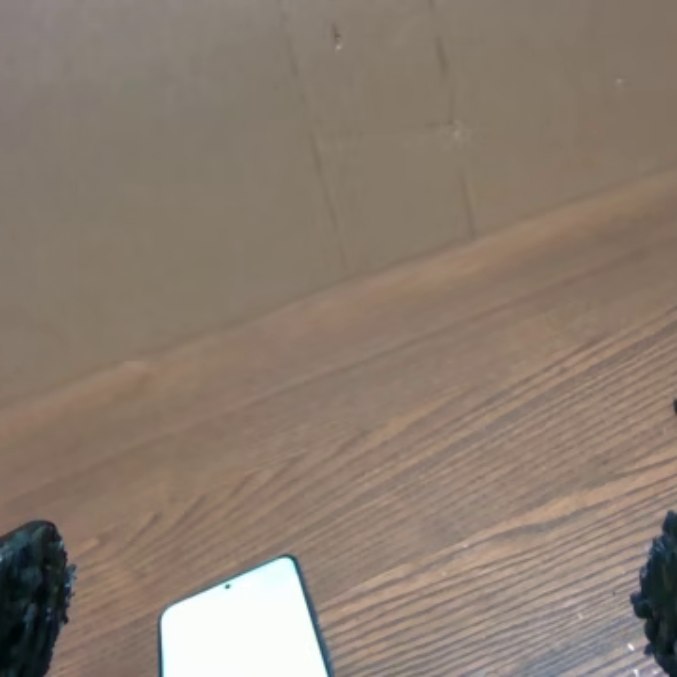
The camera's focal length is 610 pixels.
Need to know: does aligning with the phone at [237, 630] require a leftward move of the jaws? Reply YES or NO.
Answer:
YES.
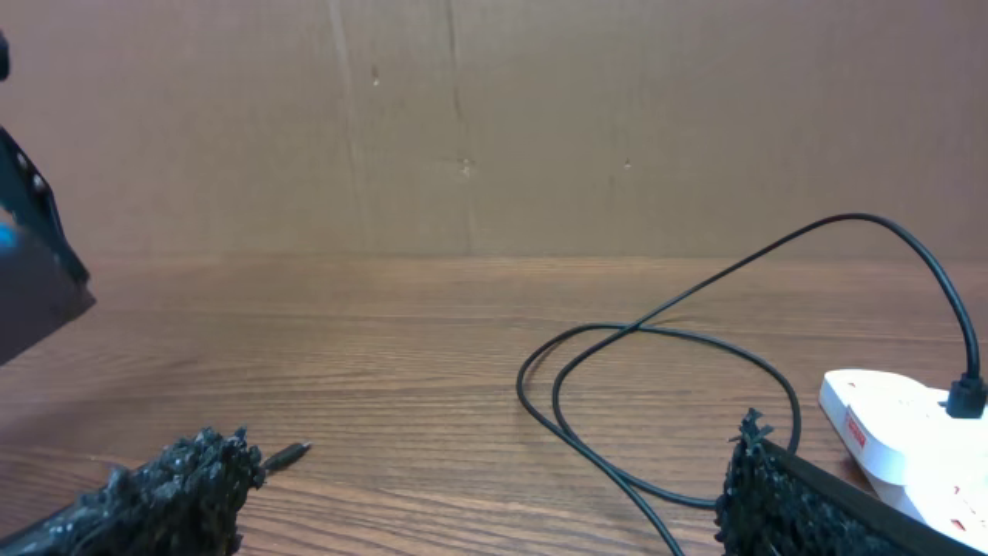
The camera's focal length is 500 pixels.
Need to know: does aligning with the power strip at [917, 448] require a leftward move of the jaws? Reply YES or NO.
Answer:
NO.
